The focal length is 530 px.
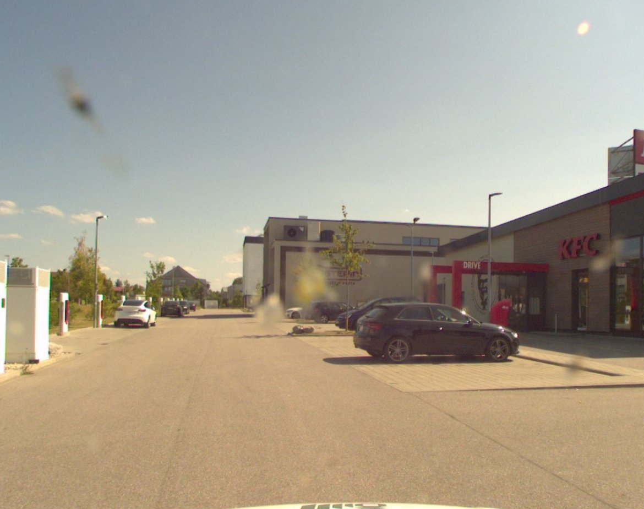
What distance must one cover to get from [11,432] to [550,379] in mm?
8607

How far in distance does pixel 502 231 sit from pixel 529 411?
25.6m

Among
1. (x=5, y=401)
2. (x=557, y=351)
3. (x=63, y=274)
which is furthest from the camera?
(x=63, y=274)

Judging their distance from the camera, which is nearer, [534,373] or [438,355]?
[534,373]

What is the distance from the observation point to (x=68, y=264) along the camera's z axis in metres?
66.5

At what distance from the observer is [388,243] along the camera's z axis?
54.7 m

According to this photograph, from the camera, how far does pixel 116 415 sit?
7.23 m

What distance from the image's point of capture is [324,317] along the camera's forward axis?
34.5 m

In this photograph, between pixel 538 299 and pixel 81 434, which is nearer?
pixel 81 434

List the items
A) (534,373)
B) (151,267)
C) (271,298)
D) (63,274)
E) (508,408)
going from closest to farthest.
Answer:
(508,408)
(534,373)
(271,298)
(151,267)
(63,274)

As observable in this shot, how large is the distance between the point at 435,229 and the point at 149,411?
50675 mm

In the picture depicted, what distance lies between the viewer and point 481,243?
34569 millimetres

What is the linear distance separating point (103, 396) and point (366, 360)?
6413mm

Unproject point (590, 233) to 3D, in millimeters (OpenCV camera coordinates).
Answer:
(12188, -862, 23941)

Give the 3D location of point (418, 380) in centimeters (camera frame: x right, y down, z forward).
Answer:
(178, 231, 961)

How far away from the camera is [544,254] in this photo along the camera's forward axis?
2742 cm

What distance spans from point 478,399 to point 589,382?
2.78 metres

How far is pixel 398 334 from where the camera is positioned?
40.5ft

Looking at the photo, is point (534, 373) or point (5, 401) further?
point (534, 373)

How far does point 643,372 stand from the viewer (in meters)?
10.5

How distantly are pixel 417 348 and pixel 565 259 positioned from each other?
54.1 feet

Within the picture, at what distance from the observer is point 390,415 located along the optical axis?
6.71 metres

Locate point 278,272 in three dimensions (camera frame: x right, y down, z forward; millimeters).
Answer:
(-3890, 1754, 48887)
